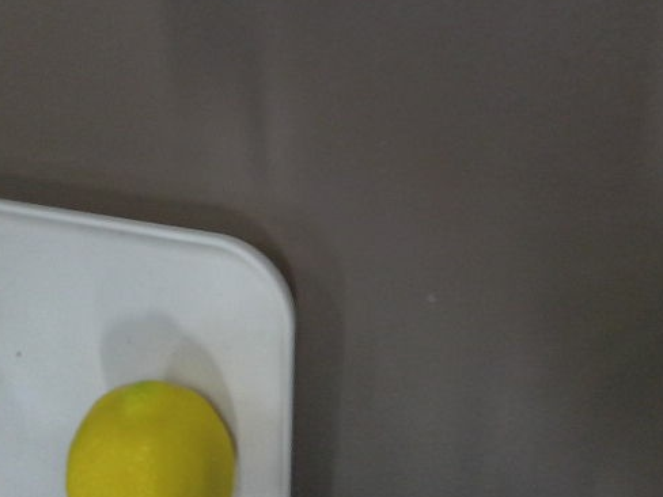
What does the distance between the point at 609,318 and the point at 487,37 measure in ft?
0.357

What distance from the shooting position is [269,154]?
0.795 ft

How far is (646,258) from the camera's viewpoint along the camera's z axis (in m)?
0.212

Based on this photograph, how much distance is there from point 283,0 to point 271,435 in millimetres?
187

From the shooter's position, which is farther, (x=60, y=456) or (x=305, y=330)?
(x=60, y=456)

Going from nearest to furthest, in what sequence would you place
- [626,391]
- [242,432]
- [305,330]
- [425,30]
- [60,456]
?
[425,30]
[626,391]
[305,330]
[242,432]
[60,456]

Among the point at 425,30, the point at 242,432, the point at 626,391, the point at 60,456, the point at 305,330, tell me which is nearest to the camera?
the point at 425,30

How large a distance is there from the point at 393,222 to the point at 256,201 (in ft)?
0.185

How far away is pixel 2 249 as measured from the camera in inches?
11.95

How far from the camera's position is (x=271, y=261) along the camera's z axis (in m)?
0.259

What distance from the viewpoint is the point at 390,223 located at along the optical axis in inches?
9.33

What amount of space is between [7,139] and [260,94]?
0.411 ft

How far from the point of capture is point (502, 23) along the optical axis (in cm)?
19.9

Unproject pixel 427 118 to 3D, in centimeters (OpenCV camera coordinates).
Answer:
(3.4, -4.6, 21.8)

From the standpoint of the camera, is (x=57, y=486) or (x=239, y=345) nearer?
(x=239, y=345)

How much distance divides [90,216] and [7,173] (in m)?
0.051

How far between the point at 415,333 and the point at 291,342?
0.165 ft

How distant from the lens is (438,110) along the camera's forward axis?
21.6 centimetres

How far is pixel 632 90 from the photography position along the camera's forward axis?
0.194m

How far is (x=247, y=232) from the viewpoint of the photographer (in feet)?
0.847

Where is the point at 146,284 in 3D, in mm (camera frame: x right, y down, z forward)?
(-82, 16, 283)

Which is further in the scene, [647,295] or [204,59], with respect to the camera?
[204,59]

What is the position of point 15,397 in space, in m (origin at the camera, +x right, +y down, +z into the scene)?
(-0.165, 0.077, 0.337)
